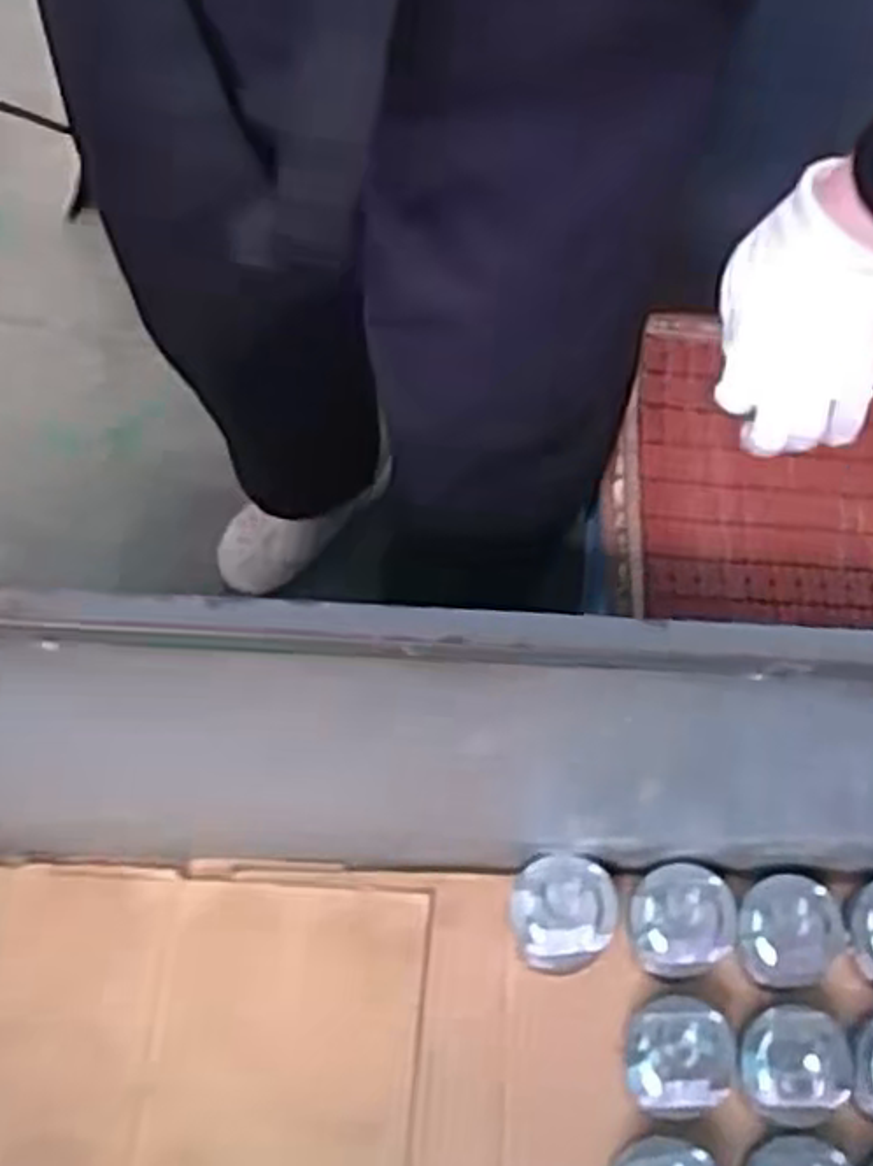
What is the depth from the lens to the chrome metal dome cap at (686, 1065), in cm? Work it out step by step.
Edges: (677, 994), (677, 1121)
Actual size across the line of sight ≈ 9.5 cm
Apparent size = 1121 − 994 = 127 px
Focal length ≈ 1140 px
Depth = focal length × actual size ÷ apparent size = 1140 × 9.5 ÷ 127 = 85.3 cm
